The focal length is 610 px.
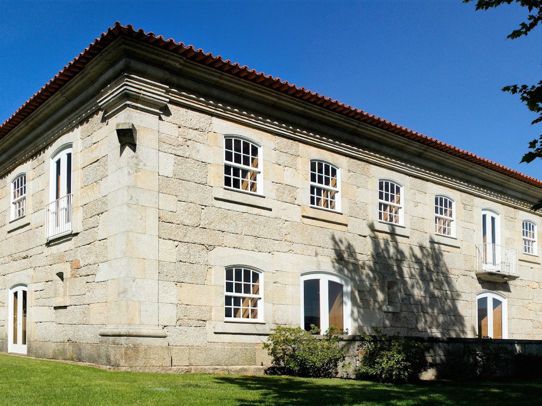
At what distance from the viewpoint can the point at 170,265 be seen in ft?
37.0

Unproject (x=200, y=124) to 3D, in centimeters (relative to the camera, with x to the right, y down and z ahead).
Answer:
(-142, -159, 1227)

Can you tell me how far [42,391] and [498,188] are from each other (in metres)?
15.8

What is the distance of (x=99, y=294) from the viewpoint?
11.4m

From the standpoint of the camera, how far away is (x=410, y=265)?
16.1 m

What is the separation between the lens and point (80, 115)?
12.9 m

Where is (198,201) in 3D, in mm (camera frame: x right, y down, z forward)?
(-1418, -35, 11940)

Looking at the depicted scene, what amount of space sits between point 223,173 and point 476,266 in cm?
953

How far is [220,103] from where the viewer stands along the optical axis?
12.6 meters

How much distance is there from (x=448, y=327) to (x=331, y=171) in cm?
585

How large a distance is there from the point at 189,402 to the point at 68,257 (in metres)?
6.24

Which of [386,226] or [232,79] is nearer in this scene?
[232,79]

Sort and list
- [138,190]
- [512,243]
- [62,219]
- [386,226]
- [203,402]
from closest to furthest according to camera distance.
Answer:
[203,402]
[138,190]
[62,219]
[386,226]
[512,243]

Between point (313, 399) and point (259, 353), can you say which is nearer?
point (313, 399)

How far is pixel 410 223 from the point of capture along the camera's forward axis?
16.5 metres

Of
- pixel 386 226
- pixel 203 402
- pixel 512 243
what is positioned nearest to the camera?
pixel 203 402

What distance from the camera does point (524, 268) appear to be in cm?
2001

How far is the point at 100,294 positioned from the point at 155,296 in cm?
122

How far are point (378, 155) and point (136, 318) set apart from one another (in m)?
8.09

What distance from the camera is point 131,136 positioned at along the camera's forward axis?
11041 millimetres

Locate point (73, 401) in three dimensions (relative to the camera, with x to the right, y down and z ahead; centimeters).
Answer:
(-237, 239, 732)

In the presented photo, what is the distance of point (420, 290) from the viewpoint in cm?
1630

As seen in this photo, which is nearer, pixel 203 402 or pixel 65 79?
pixel 203 402
